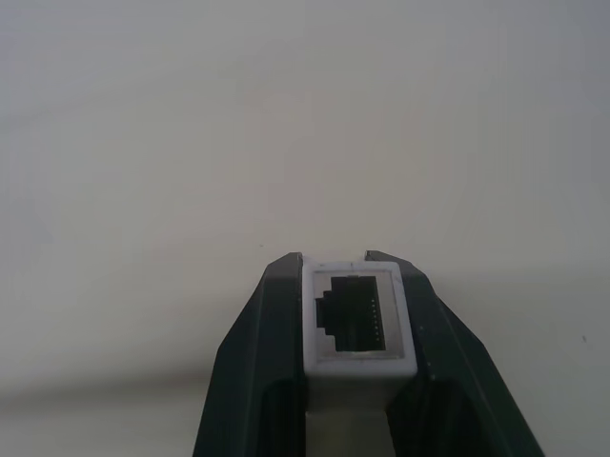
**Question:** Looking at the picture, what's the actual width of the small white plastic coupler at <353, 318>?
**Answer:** The estimated width of the small white plastic coupler at <353, 318> is 2 centimetres.

